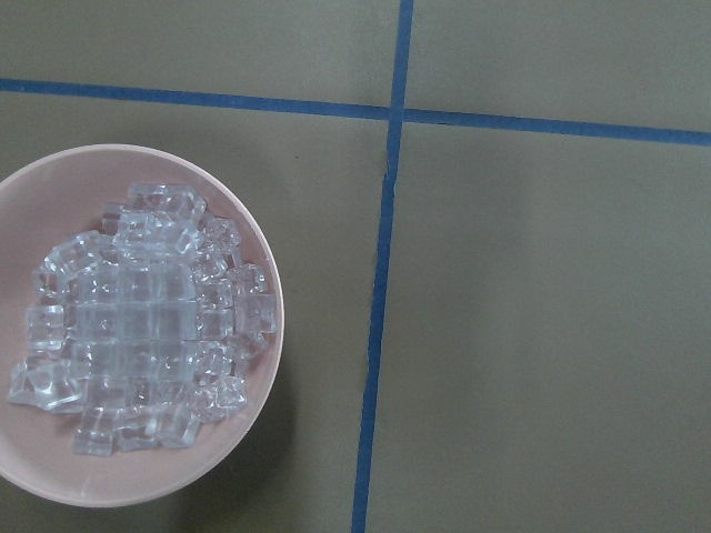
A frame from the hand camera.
- Who's farther from the camera here, pixel (167, 448) or pixel (409, 141)?
a: pixel (167, 448) b: pixel (409, 141)
- b
- Q: distance between pixel (420, 356) and pixel (167, 448)?
a: 7 inches b: 14 inches
- a
- How far is pixel (420, 356) from me, looking through this camera?
a: 9 inches b: 5 inches c: 24 inches d: 15 inches
- d
- How far from the camera would you say pixel (186, 289) is?
a: 25 inches b: 13 inches
- b
